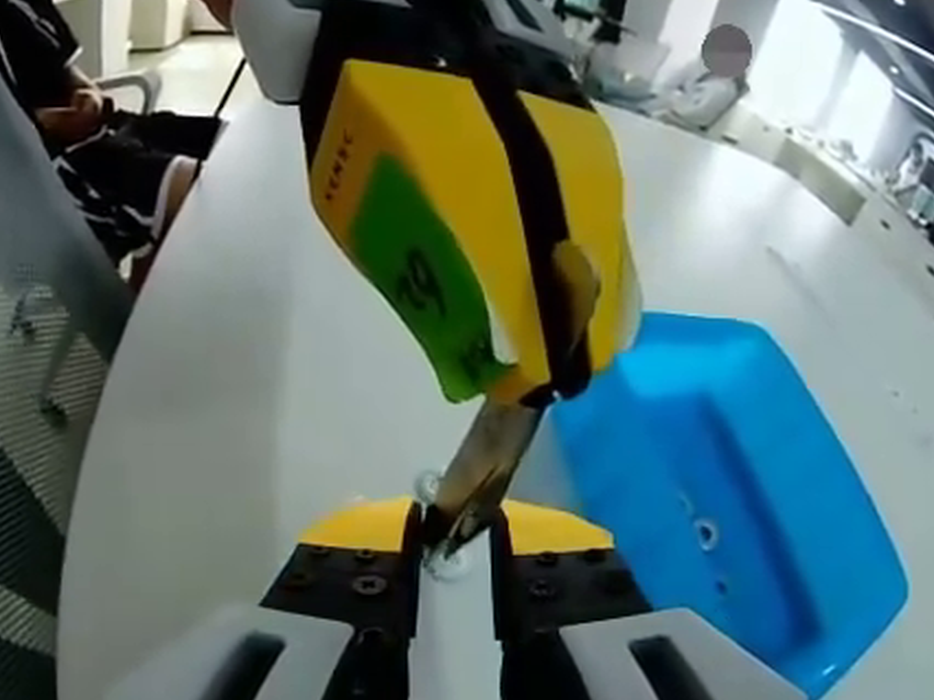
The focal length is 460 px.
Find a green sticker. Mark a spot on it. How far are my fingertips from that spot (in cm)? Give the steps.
Where the fingertips would meet: pixel (472, 507), depth ≈ 12.5 cm
Green sticker: pixel (408, 255), depth ≈ 5.9 cm
Forward = object depth - fingertip depth = 5.9 - 12.5 = -6.6 cm
Right of the fingertips ≈ -1.0 cm
Down from the fingertips ≈ -6.7 cm
Total distance = sqrt(forward^2 + right^2 + down^2) = sqrt((-6.6)^2 + (-1.0)^2 + (-6.7)^2) = 9.5 cm
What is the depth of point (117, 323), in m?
0.252
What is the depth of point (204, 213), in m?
0.248
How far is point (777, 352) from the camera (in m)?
0.189
